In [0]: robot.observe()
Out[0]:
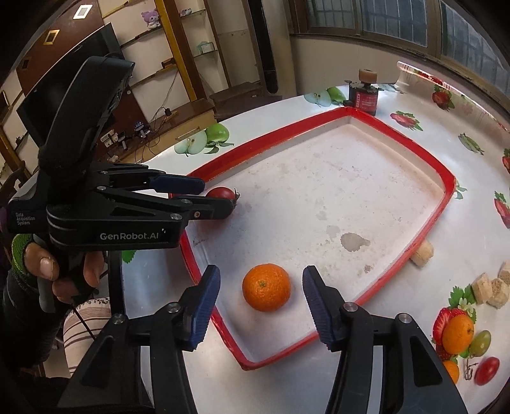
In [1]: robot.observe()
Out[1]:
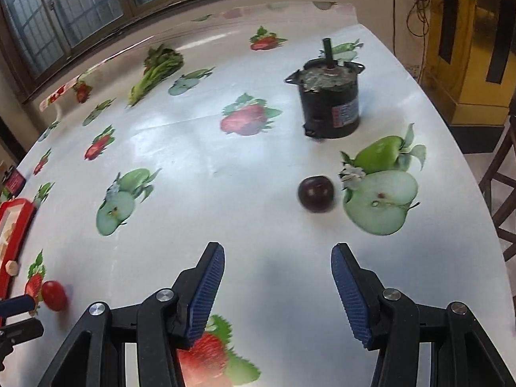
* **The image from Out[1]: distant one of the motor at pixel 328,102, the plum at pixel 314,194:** the motor
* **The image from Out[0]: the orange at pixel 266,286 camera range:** 5.0 in
